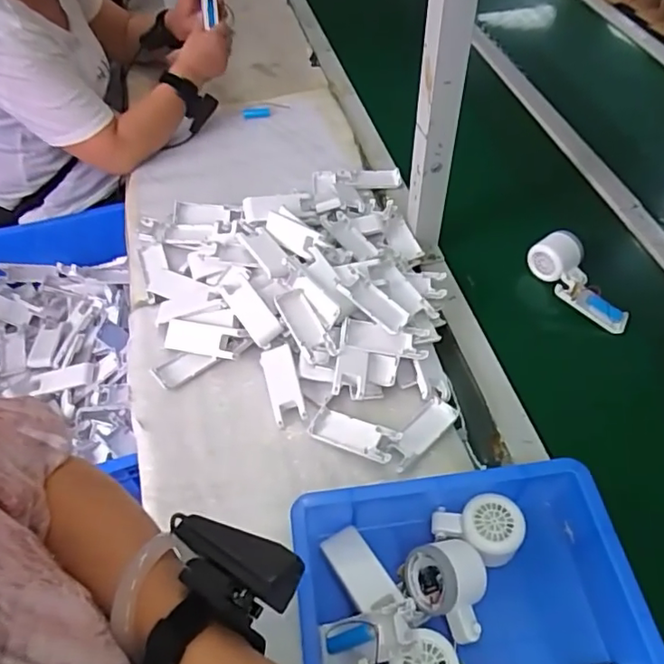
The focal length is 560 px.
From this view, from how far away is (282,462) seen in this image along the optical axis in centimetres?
63.3

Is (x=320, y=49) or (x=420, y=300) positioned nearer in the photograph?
(x=420, y=300)

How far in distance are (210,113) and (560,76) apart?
82.8 centimetres

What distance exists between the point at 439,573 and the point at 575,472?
0.538 ft

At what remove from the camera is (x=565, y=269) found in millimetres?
776

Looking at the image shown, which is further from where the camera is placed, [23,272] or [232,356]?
[23,272]

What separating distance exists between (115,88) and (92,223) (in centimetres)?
40.3

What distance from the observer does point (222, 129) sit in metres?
1.052

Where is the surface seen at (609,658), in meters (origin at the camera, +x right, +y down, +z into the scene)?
(0.245, 0.288, 0.496)

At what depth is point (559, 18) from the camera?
4.605 feet

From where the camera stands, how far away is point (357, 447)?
0.631 m

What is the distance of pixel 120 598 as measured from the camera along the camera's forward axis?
0.316 m

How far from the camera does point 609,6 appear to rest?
138.3 centimetres

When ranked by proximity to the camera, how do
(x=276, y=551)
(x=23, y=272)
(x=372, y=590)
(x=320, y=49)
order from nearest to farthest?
1. (x=276, y=551)
2. (x=372, y=590)
3. (x=23, y=272)
4. (x=320, y=49)

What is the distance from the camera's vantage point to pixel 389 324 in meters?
0.690

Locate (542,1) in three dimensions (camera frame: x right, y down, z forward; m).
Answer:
(0.532, -0.837, 1.423)

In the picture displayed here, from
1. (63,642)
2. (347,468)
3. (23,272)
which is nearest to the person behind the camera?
(63,642)

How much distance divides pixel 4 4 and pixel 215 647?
1.036m

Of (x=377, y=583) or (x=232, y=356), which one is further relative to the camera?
(x=232, y=356)

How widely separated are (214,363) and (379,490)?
0.282 meters

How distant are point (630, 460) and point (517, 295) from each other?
0.880ft

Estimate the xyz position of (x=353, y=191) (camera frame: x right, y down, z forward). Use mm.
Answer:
(34, -224, 894)

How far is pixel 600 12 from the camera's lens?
1.383 m
